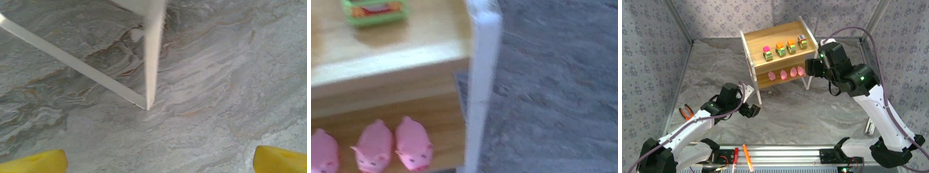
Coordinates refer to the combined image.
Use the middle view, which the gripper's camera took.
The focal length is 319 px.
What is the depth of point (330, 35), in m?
0.16
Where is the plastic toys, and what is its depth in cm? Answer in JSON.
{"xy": [375, 148], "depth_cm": 29.0}
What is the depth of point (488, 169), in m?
0.47
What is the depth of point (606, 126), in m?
0.49
